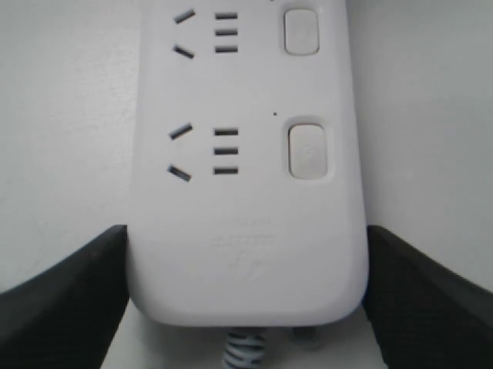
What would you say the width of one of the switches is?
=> 1.1 centimeters
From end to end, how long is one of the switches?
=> 1.7 centimeters
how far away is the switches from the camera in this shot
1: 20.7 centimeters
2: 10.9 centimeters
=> 2
